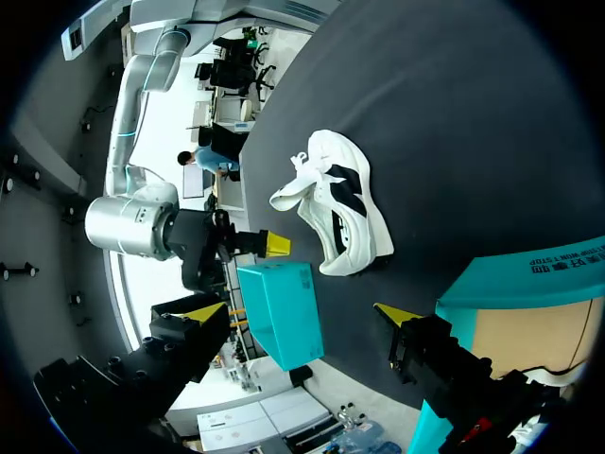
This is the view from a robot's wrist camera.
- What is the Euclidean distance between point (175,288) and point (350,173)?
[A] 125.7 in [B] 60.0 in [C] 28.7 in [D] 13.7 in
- A
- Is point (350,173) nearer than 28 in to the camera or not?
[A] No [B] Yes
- B
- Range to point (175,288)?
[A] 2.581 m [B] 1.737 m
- A
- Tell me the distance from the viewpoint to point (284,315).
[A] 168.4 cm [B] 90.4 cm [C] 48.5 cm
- C
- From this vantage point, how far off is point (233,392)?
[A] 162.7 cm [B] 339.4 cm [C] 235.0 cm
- C
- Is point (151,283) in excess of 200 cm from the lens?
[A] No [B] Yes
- B
